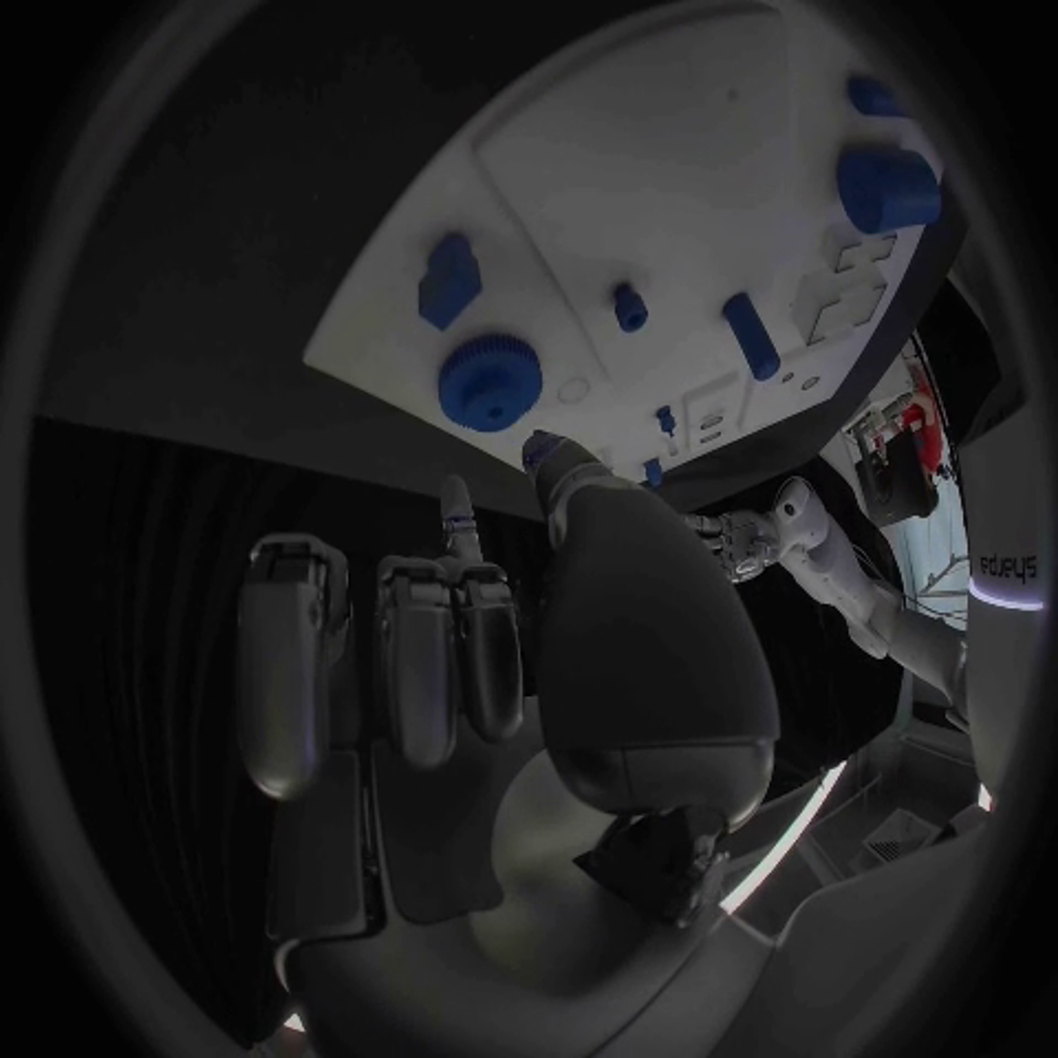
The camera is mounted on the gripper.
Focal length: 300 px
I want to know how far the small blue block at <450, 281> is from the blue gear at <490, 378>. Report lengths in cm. Close to 6.7 centimeters.
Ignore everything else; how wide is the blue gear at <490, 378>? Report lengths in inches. Probably around 2.3 inches.
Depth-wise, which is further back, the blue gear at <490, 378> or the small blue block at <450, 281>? The blue gear is deeper.
